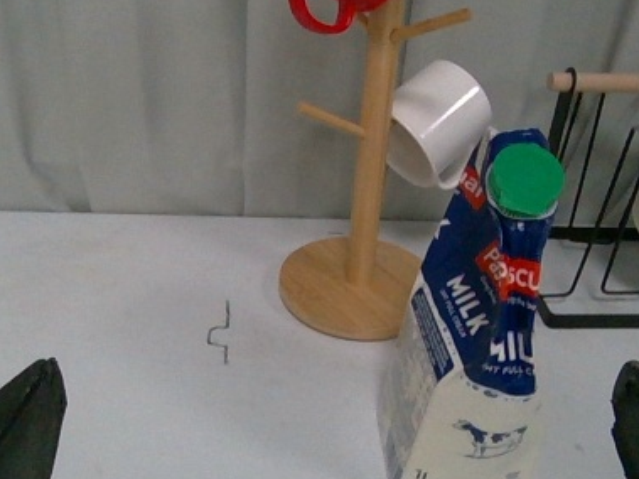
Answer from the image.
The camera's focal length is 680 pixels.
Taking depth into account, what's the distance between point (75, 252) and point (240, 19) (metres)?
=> That's roughly 0.244 m.
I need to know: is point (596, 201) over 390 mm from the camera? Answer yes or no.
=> Yes.
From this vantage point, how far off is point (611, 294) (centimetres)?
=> Somewhere near 55.8 cm.
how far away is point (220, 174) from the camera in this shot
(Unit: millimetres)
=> Estimated at 601 mm.
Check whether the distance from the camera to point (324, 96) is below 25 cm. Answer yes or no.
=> No.
